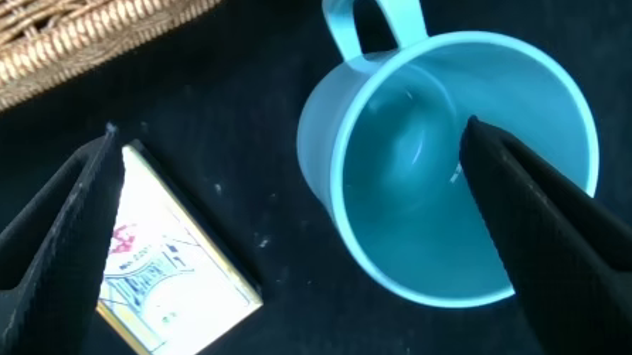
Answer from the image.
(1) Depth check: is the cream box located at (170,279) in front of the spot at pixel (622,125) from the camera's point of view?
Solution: yes
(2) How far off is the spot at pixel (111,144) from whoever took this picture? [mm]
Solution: It's about 105 mm away.
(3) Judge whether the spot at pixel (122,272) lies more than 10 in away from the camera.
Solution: no
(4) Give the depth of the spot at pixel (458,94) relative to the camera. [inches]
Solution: 7.6 in, roughly.
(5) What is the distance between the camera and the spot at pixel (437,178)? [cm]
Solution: That's 21.1 cm.
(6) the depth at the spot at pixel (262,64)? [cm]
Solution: 20.8 cm or so.
